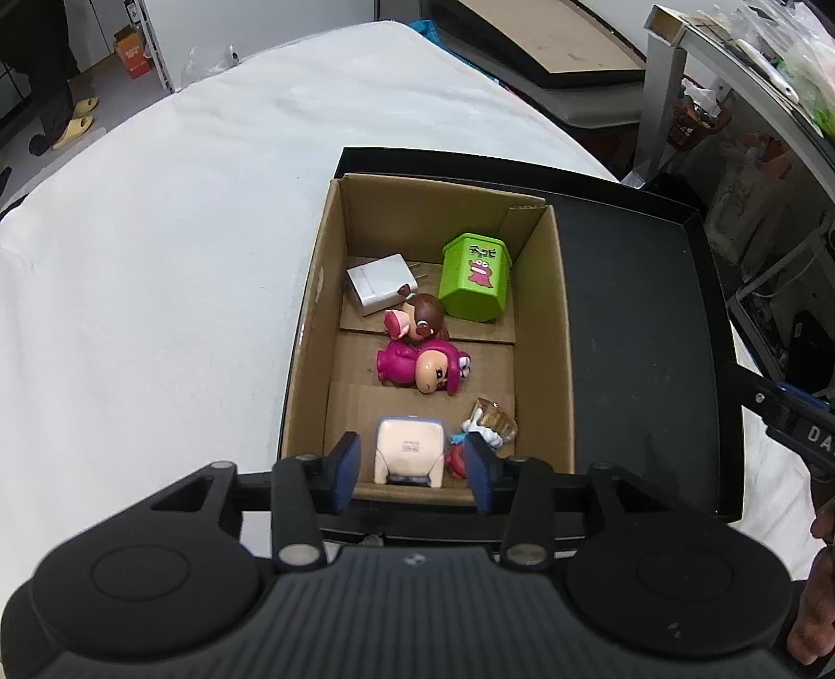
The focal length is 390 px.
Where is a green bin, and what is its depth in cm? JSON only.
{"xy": [475, 276], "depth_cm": 26.9}
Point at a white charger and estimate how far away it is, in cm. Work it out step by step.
Position in the image: (378, 282)
Endpoints: (351, 294), (412, 273)
Apparent span = sqrt((412 - 351)^2 + (294 - 273)^2) = 65 px
Actual span: about 4.9 cm
Distance from the camera = focal length * actual span / apparent span = 390 * 4.9 / 65 = 29.4 cm
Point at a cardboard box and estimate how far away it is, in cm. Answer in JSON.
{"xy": [312, 313], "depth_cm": 21.7}
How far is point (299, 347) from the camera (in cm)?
20.2
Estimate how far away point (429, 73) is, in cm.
45.9
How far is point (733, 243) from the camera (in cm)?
52.4
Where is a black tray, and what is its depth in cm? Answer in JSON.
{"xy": [642, 324], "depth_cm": 33.0}
